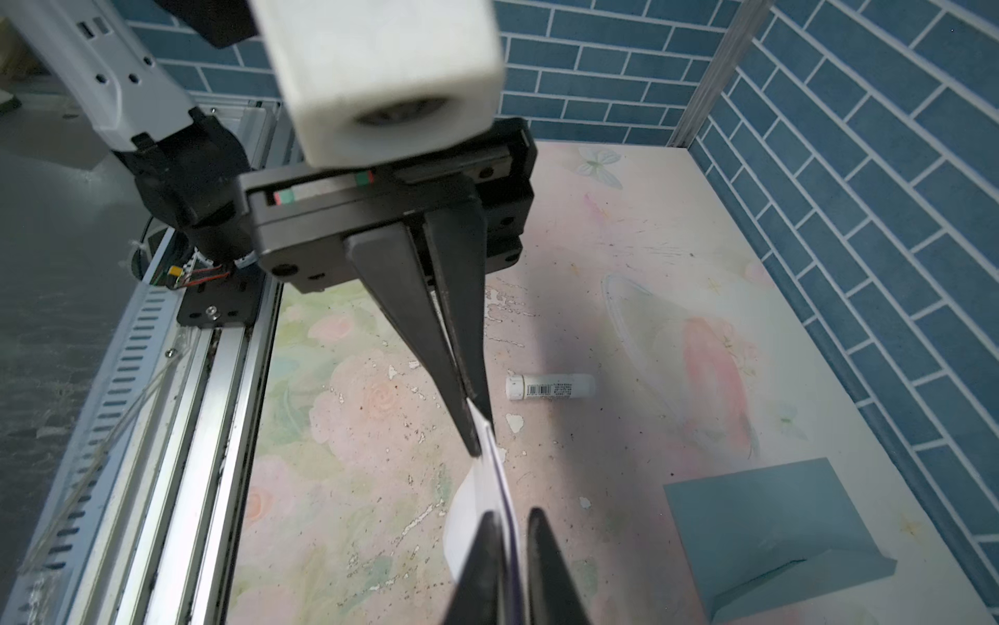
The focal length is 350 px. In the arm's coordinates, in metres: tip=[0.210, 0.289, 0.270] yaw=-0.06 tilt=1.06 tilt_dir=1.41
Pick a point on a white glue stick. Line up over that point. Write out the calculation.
White glue stick: pixel (550, 387)
Spot straight below the gripper: (449, 561)
Error right in the picture ≈ 0.094 m
Error up in the picture ≈ 0.148 m
Picture right, in the arm's axes = (cos(yaw), sin(yaw)) = (cos(-0.06), sin(-0.06)) = (0.998, -0.060)
Picture up, in the arm's axes = (-sin(yaw), cos(yaw)) = (0.060, 0.998)
Move = error right × picture right + error up × picture up = 0.094 × (0.998, -0.060) + 0.148 × (0.060, 0.998) = (0.103, 0.142) m
Target = tip + move = (0.210, 0.289) + (0.103, 0.142) = (0.313, 0.431) m
Distance to move = √(0.103² + 0.142²) = 0.175 m
Lined up already (within 0.02 m)? 0.175 ≥ 0.02, so no
